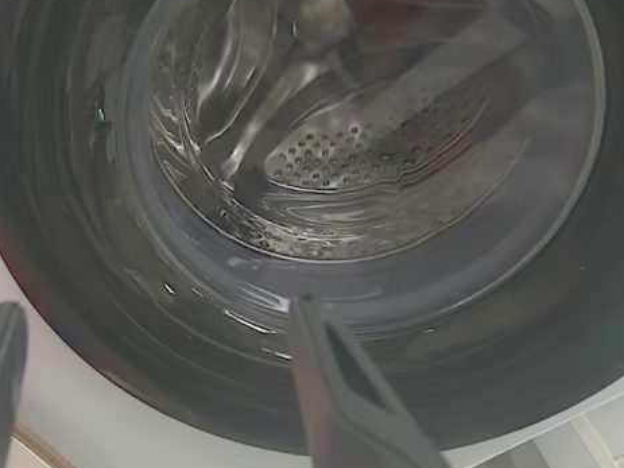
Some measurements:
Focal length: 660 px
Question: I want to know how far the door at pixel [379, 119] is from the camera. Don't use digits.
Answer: nineteen inches

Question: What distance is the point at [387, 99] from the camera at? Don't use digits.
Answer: nineteen inches

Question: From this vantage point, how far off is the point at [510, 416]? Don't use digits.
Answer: twenty inches

